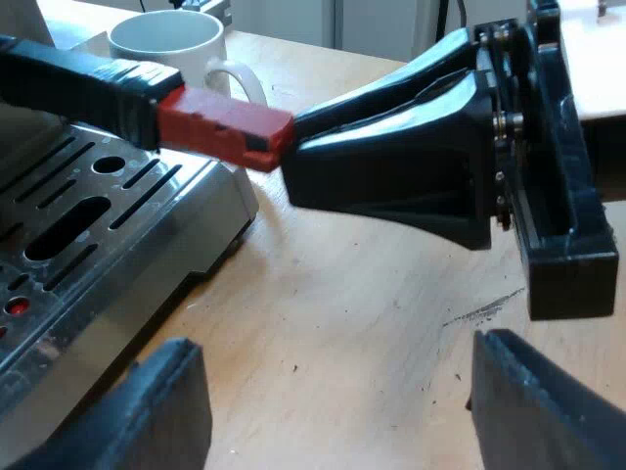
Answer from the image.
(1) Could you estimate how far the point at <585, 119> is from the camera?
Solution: 16.1 centimetres
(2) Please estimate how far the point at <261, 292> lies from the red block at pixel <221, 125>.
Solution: 17.0 centimetres
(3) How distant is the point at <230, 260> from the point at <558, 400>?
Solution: 30.6 centimetres
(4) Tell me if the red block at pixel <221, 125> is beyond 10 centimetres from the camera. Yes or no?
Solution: yes
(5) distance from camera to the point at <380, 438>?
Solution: 28.4 centimetres
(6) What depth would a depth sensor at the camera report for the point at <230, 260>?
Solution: 37.9 centimetres
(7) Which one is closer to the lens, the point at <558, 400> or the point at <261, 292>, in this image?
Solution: the point at <558, 400>
